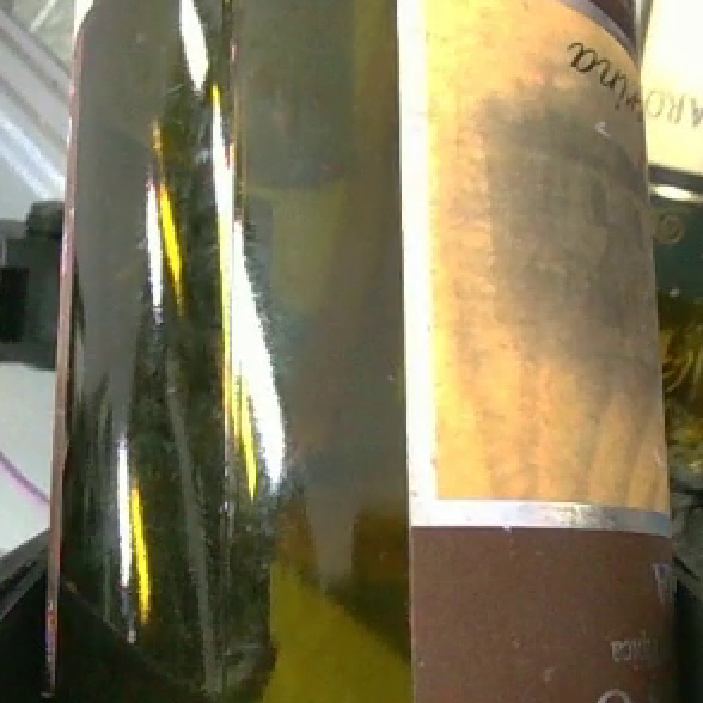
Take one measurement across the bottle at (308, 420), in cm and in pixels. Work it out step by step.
Actual size ≈ 6.7 cm
Edges: (60, 420), (661, 420)
Apparent size = 661 − 60 = 601 px
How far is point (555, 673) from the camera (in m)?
0.100
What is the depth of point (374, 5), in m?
0.108
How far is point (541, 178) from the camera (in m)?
0.110
